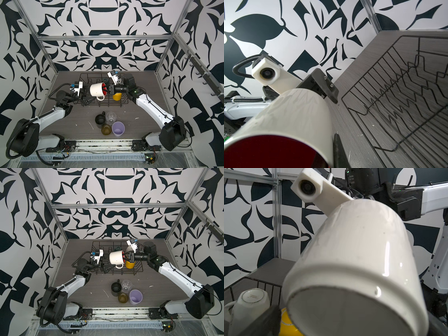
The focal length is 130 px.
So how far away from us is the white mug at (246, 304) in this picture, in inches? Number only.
12.9

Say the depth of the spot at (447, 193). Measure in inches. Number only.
10.8

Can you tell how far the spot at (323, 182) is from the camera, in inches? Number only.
6.5

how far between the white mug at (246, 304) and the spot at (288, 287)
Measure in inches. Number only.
12.9

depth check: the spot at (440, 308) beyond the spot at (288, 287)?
yes

